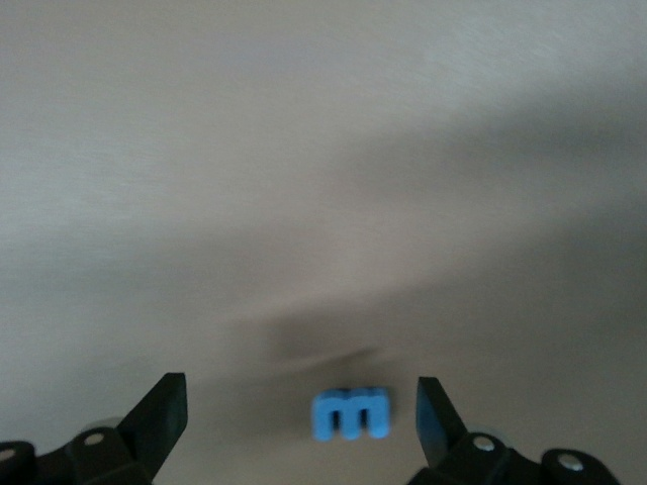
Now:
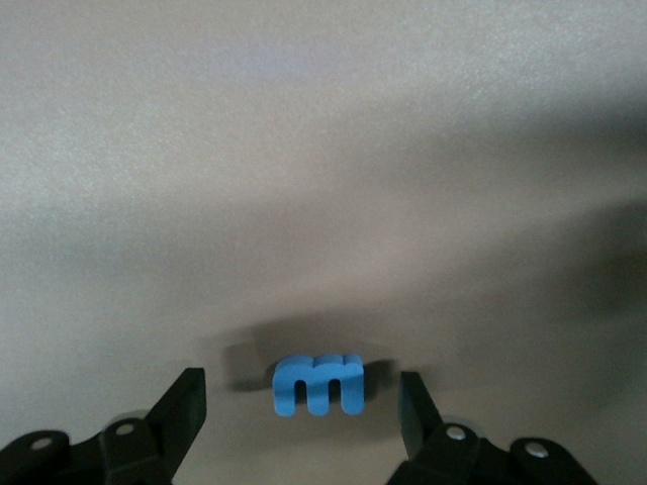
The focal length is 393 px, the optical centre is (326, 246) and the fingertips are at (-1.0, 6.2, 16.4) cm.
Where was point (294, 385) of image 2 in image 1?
[329, 415]
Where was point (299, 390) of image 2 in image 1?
[334, 418]
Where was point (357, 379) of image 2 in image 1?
[382, 407]
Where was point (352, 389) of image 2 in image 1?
[378, 415]
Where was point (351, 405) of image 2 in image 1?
[379, 429]
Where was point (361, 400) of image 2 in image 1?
[388, 424]
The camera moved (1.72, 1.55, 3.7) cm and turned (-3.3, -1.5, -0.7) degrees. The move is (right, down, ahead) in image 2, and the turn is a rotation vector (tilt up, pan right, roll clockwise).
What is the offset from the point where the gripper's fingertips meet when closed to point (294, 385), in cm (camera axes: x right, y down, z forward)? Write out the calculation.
Match in image 1: (329, 415)
Lens distortion: small
Corrected for the turn = (329, 415) rotated by (3.3, 1.5, 0.7) degrees = (337, 389)
Parallax in x = 337 - 294 = 43 px
Pixels from centre = 337 - 326 = 11 px
Depth = (focal length × move right - pixels from centre × move ahead) / parallax = (393 × 1.72 - 11 × 3.7) / 43 = (675.96 - 40.7) / 43 = 635.26 / 43 = 14.8 cm
Right of the camera = (x - centre x) × depth / focal length = (294 - 326) × 14.8 / 393 = -1.2 cm
Down from the camera = (y - centre y) × depth / focal length = (385 - 246) × 14.8 / 393 = 5.2 cm
From the fingertips = (right, down, depth) - fingertips = (-1.2, 5.2, 14.8) - (-1.0, 6.2, 16.4) = (-0.2, -1.0, -1.6) cm
Between the fingers? maybe
